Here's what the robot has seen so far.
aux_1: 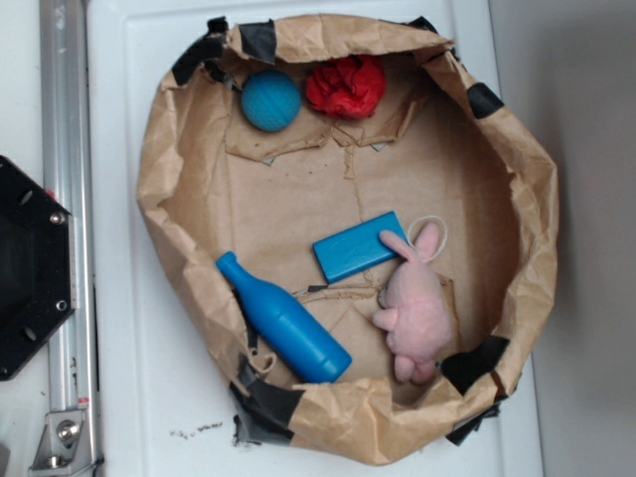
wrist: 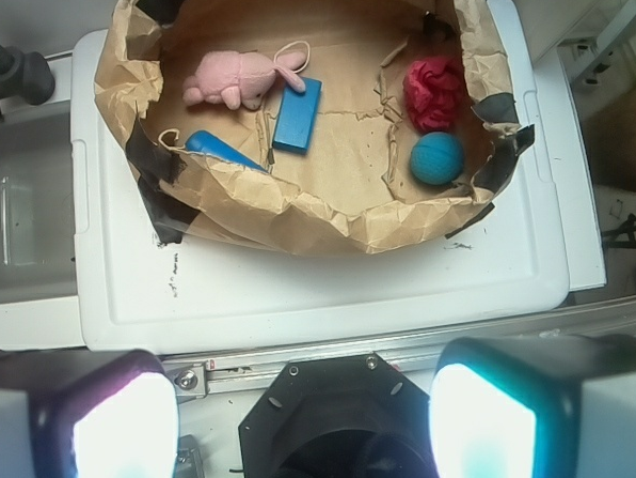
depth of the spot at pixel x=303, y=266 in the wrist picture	0.297 m
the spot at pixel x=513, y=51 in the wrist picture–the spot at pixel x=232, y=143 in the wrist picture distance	0.276 m
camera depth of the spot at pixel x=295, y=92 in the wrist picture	0.293 m
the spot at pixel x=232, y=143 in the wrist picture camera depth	0.292 m
